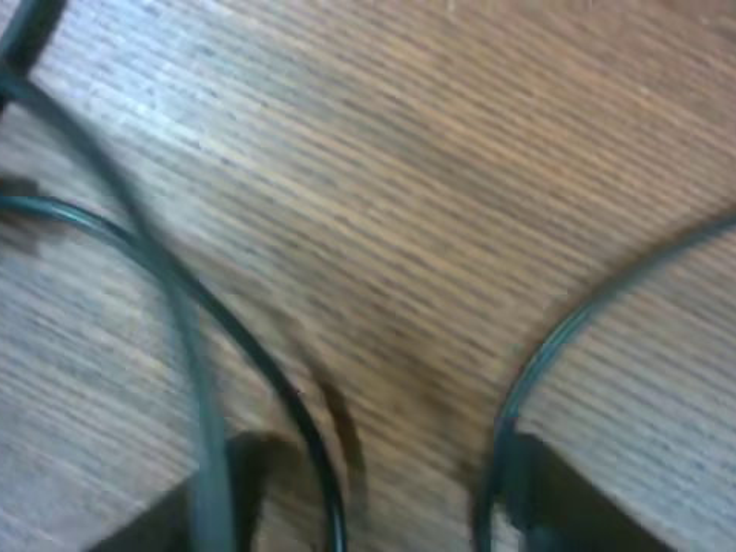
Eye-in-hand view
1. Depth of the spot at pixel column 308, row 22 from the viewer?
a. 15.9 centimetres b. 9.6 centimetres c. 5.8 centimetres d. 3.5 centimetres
b.
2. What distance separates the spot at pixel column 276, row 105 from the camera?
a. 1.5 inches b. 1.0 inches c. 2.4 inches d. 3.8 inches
d.
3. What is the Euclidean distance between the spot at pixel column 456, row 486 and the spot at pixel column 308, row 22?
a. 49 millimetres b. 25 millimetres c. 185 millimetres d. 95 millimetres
d.
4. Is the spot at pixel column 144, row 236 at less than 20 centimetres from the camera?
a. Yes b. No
a.
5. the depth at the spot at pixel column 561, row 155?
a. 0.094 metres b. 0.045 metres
a.
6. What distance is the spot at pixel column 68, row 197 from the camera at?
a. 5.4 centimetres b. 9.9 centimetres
b.
